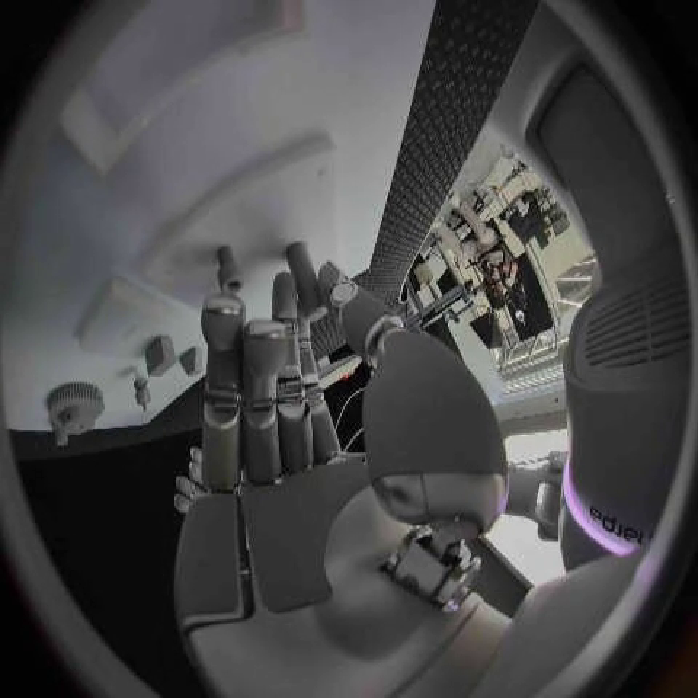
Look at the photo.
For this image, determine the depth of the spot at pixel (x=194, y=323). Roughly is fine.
The range from the camera to the spot at pixel (x=194, y=323) is 0.13 metres.
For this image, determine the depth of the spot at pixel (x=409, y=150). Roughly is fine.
The range from the camera to the spot at pixel (x=409, y=150) is 0.11 metres.
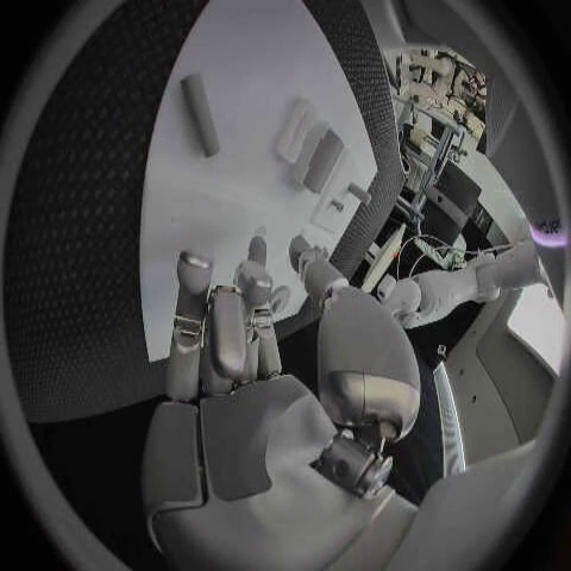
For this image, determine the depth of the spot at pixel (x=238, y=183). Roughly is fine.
The range from the camera to the spot at pixel (x=238, y=183) is 0.14 metres.
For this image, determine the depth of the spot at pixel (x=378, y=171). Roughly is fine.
The range from the camera to the spot at pixel (x=378, y=171) is 0.31 metres.
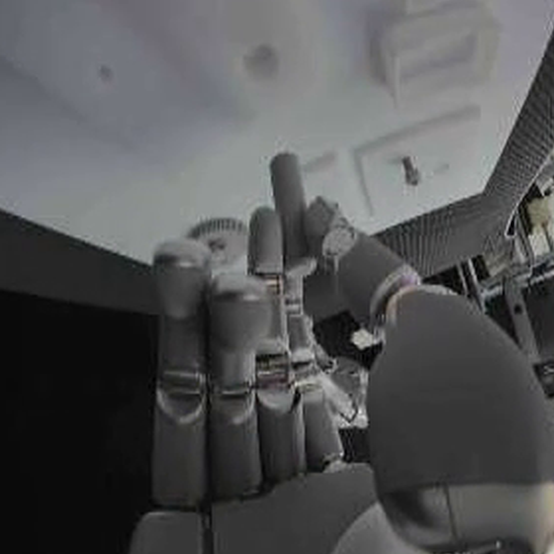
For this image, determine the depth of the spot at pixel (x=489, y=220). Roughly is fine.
The range from the camera to the spot at pixel (x=489, y=220) is 0.38 metres.
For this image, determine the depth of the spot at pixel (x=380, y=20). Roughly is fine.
The range from the camera to the spot at pixel (x=380, y=20) is 0.11 metres.
